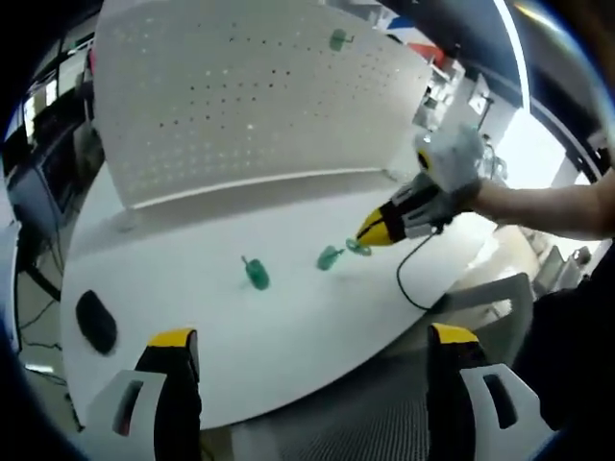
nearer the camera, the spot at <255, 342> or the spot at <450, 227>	spot at <255, 342>
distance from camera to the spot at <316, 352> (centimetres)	22.5
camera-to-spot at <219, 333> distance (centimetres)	21.2
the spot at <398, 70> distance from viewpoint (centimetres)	32.2
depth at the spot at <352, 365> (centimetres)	22.1
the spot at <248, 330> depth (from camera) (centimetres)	22.5
